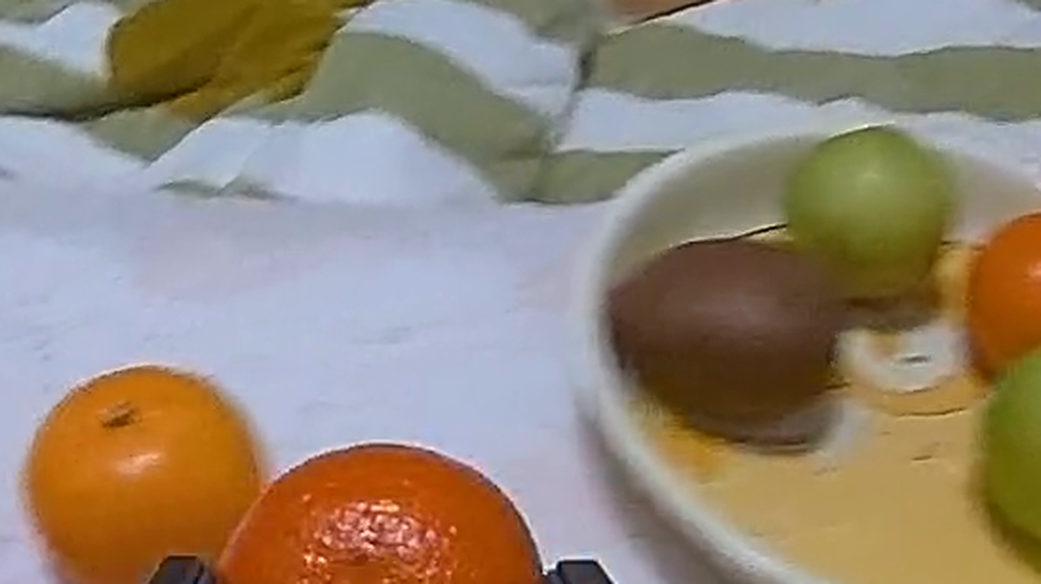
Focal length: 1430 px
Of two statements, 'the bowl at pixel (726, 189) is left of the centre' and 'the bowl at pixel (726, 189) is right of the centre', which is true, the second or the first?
The second
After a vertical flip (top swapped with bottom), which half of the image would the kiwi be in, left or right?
Right
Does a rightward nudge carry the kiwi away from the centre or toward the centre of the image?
Away from the centre
